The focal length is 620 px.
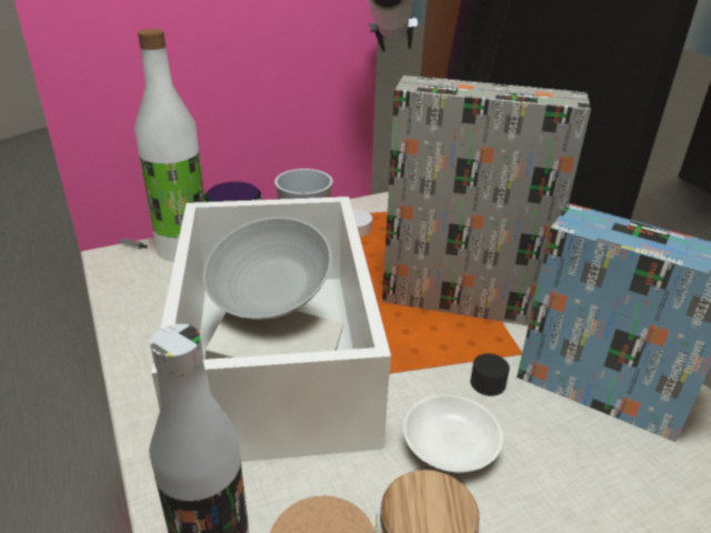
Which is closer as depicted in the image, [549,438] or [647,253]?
[647,253]

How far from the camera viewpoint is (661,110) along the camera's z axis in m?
1.684

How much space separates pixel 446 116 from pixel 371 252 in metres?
0.295

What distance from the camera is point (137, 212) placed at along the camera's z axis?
1195mm

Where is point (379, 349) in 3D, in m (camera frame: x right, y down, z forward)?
(0.021, 0.072, 0.540)

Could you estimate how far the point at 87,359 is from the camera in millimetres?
1829

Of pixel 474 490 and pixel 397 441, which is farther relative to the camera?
pixel 397 441

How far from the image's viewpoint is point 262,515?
53.7 centimetres

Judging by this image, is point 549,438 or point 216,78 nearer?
point 549,438

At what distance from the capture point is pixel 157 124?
76.0 cm

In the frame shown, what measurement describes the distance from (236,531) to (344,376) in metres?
0.151

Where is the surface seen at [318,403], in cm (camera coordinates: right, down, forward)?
(-3.3, 12.3, 55.3)

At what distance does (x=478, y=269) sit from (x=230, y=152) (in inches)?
25.90

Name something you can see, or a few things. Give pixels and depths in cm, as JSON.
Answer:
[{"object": "cap", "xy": [489, 374], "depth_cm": 65.2}, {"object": "box", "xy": [621, 319], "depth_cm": 58.5}, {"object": "bowl", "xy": [452, 433], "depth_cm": 61.4}]

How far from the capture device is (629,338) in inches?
23.21

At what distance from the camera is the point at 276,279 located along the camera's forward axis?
68.3 centimetres

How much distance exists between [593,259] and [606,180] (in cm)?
140.5

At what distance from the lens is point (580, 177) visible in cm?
194.1
